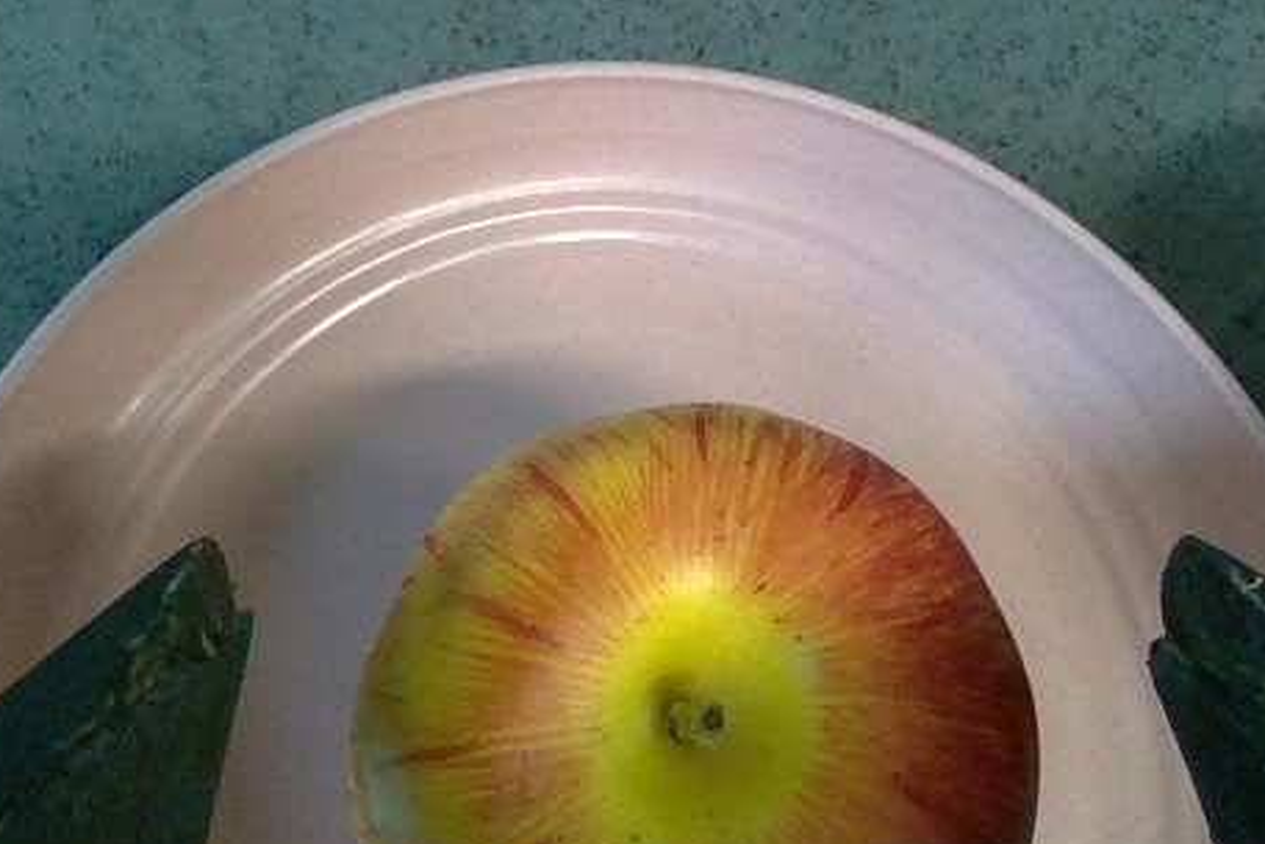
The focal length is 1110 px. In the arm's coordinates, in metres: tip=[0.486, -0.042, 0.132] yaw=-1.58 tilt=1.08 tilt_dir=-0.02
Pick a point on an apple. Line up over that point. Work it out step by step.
Apple: pixel (692, 709)
Spot straight below the gripper: (668, 571)
Offset right in the image ≈ 0.002 m
Offset up in the image ≈ -0.012 m
Image right, in the arm's axes = (cos(yaw), sin(yaw)) = (cos(-1.58), sin(-1.58)) = (-0.009, -1.000)
Image up, in the arm's axes = (-sin(yaw), cos(yaw)) = (1.000, -0.009)
Move = offset right × image right + offset up × image up = 0.002 × (-0.009, -1.000) + (-0.012) × (1.000, -0.009) = (-0.012, -0.002) m
Target = tip + move = (0.486, -0.042) + (-0.012, -0.002) = (0.474, -0.044) m
Distance to move = √((-0.012)² + (-0.002)²) = 0.012 m
Lined up to begin with (within 0.02 m)? 0.012 < 0.02, so yes
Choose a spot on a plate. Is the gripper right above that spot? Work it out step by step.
Plate: pixel (608, 237)
Spot straight below the gripper: (668, 571)
Offset right in the image ≈ -0.001 m
Offset up in the image ≈ 0.079 m
Image right, in the arm's axes = (cos(yaw), sin(yaw)) = (cos(-1.58), sin(-1.58)) = (-0.009, -1.000)
Image up, in the arm's axes = (-sin(yaw), cos(yaw)) = (1.000, -0.009)
Move = offset right × image right + offset up × image up = -0.001 × (-0.009, -1.000) + 0.079 × (1.000, -0.009) = (0.079, 0.000) m
Target = tip + move = (0.486, -0.042) + (0.079, 0.000) = (0.565, -0.042) m
Distance to move = √(0.079² + 0.000²) = 0.079 m
Lined up (within 0.02 m)? 0.079 ≥ 0.02, so no
